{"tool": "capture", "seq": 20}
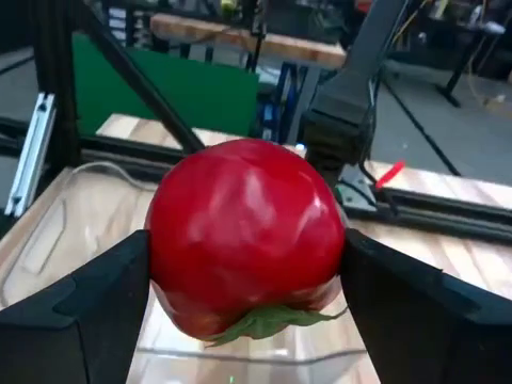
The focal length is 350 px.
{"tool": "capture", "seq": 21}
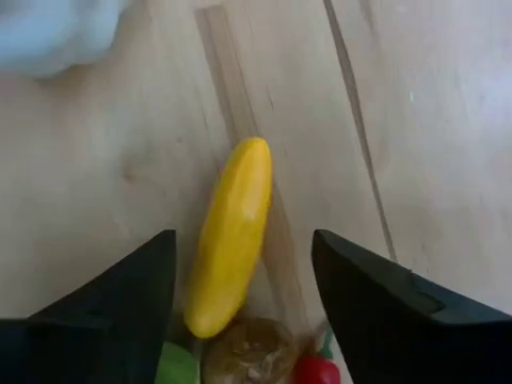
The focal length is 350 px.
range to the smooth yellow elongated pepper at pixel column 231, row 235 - 0.10 metres.
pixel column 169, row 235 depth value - 0.10 metres.
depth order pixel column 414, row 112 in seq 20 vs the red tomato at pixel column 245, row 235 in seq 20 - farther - Pixel column 414, row 112 in seq 20.
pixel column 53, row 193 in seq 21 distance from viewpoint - 0.11 metres.
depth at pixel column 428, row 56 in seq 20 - 4.27 metres.
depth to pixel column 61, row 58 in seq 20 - 0.38 metres.
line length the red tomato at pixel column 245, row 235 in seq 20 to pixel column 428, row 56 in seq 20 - 4.91 metres.
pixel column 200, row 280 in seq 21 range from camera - 0.10 metres.
